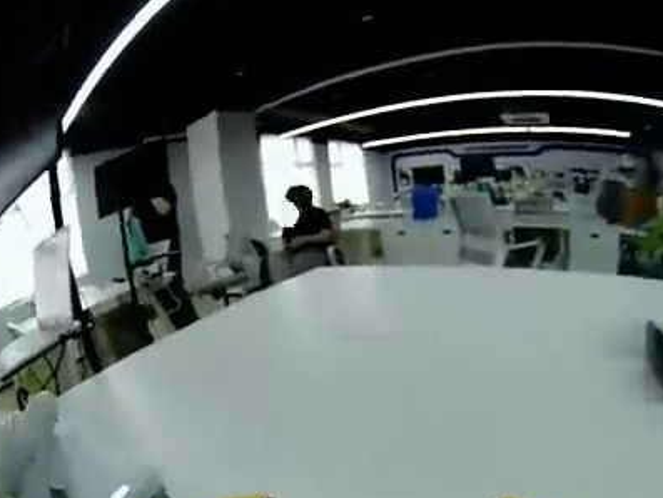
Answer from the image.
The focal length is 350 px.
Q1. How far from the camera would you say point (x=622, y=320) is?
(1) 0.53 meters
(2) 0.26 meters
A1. 1

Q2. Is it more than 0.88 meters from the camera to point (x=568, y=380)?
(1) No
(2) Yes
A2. 1

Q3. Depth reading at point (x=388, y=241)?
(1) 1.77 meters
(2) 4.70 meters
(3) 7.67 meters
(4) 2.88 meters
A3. 4

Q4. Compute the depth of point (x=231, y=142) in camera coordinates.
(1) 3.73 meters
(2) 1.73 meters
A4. 1

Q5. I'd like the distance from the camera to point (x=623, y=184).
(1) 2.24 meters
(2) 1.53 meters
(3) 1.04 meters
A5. 1

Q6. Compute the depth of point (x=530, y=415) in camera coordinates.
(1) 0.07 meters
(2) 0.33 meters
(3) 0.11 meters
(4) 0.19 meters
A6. 2

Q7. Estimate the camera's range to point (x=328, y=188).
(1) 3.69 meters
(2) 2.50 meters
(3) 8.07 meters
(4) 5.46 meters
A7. 4

